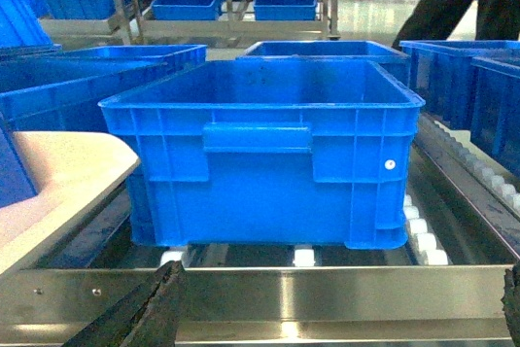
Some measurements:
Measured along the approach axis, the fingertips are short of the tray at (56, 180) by 23.2 centimetres.
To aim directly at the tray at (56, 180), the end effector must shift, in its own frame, down.
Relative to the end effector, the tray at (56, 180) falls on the left.
